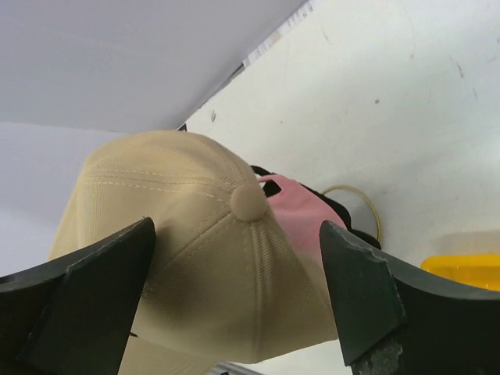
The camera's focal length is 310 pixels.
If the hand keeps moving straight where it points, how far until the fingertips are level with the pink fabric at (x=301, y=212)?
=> 4.7 inches.
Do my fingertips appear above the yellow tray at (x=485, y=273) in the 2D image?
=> Yes.
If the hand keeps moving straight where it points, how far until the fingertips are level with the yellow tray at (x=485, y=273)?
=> 2.9 inches.
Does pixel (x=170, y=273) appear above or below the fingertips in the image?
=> Below.
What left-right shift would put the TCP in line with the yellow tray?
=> 11.3 inches right.
